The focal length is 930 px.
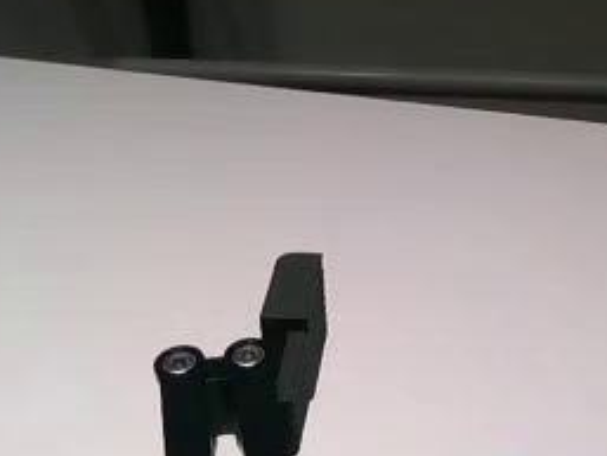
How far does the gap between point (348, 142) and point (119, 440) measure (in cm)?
19.6

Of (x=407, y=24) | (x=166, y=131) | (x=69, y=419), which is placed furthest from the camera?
(x=407, y=24)

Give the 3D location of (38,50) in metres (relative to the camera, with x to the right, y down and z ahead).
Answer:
(-0.228, -0.156, 0.854)

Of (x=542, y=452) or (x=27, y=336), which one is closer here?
(x=542, y=452)

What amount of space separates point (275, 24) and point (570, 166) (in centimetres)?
62.5

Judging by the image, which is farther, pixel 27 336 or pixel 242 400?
pixel 27 336

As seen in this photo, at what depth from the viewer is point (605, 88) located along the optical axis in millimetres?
751

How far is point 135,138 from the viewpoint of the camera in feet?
1.552

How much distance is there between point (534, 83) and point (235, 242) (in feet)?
1.490

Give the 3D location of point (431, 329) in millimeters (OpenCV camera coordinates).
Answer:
(46, 36, 331)

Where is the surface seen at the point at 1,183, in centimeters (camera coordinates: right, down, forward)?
(-13.4, -2.1, 44.6)

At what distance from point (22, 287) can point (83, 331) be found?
4.1 centimetres

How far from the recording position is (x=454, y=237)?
375 millimetres

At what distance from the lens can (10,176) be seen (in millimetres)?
452

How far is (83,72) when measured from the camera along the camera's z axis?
54.4cm

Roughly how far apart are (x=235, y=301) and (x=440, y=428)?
10.0 centimetres

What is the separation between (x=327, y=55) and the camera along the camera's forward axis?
0.992m

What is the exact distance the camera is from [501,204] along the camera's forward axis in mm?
392

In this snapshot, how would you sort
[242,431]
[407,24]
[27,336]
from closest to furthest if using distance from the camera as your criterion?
[242,431] < [27,336] < [407,24]

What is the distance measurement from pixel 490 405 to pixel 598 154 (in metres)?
0.170

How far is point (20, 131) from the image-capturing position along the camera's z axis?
488mm

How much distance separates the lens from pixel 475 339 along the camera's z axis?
323 mm

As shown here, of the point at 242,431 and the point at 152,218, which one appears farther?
the point at 152,218
